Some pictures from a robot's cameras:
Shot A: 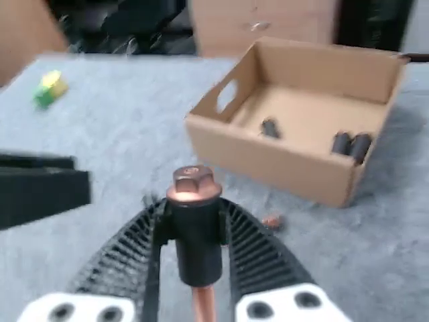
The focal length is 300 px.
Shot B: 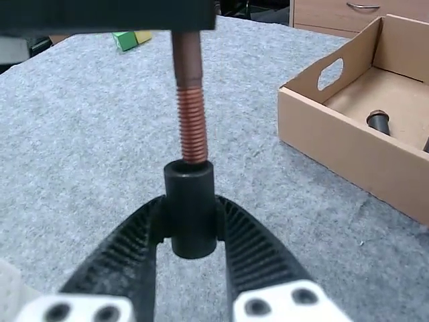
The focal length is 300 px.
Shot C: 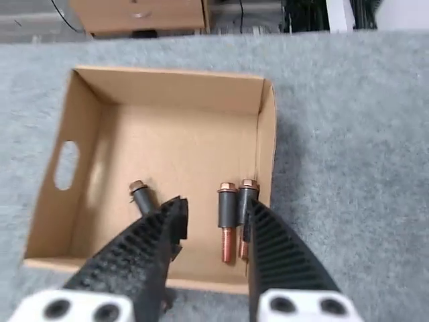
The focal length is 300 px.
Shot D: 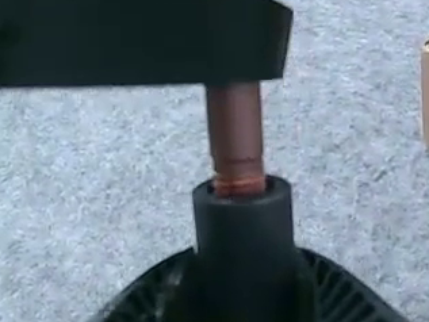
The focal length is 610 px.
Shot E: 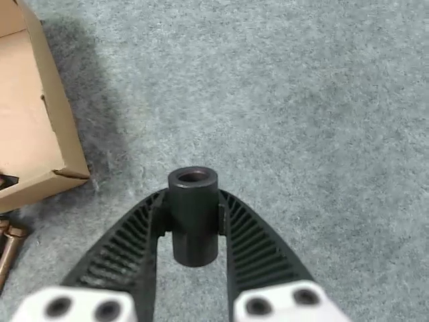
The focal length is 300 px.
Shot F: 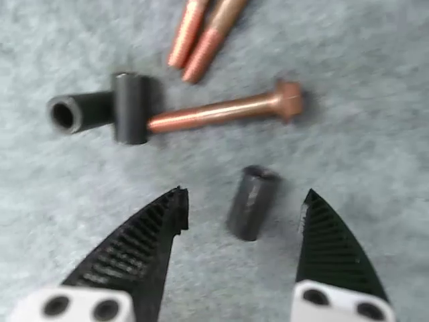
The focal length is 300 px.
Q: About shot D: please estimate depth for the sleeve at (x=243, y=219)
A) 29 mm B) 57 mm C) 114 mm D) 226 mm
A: C
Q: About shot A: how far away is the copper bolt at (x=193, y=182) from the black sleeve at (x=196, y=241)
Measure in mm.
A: 25 mm.
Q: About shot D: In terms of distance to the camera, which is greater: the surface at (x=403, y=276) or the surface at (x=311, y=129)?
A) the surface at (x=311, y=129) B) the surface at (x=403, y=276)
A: A
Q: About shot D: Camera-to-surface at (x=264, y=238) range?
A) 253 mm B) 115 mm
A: B
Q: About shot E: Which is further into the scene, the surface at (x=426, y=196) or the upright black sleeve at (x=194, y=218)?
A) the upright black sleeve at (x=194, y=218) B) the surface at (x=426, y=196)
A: B
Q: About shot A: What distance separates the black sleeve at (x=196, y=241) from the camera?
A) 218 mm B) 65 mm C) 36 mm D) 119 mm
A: D
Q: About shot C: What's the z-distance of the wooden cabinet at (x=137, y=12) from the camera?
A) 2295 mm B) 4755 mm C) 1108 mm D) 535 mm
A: C
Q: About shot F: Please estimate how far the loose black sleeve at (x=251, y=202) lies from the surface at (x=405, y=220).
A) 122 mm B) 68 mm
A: B
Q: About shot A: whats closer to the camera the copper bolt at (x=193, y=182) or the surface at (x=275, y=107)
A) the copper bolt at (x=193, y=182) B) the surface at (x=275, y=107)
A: A
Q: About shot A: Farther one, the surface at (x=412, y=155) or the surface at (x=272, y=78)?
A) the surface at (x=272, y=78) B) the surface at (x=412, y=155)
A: A
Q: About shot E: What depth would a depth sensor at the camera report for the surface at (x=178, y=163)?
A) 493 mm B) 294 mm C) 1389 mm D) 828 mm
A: B
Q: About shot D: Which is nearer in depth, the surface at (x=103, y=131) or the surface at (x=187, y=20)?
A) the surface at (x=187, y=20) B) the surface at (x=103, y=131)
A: A
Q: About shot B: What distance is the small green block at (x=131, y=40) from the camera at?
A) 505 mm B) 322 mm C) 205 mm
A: A
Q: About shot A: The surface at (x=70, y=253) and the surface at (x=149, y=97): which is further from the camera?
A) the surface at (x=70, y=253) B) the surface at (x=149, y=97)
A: B
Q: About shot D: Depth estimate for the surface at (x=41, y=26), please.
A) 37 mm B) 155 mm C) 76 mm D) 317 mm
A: C
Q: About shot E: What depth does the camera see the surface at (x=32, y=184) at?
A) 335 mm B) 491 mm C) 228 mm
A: C
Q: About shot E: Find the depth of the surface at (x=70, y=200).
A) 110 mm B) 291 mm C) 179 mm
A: B
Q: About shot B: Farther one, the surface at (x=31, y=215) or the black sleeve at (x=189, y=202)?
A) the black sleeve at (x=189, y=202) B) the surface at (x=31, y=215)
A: B
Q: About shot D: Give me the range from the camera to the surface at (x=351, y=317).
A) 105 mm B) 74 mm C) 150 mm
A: A
